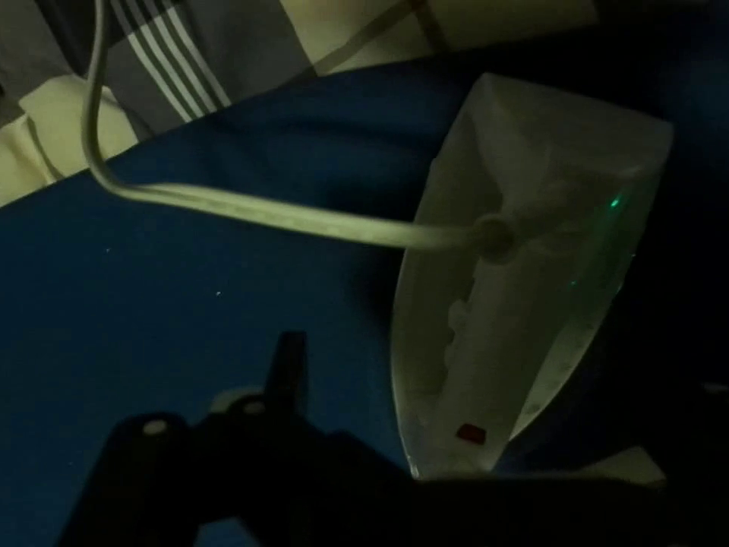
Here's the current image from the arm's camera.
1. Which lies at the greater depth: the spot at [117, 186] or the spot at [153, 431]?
The spot at [117, 186]
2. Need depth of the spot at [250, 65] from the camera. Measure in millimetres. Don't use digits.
Three hundred thirty-eight millimetres
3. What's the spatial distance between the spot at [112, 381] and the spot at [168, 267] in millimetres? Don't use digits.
One hundred ten millimetres
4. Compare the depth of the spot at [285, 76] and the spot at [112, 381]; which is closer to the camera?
The spot at [285, 76]
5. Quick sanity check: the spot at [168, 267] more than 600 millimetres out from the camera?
No
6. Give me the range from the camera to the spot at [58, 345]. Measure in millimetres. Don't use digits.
Four hundred fifteen millimetres
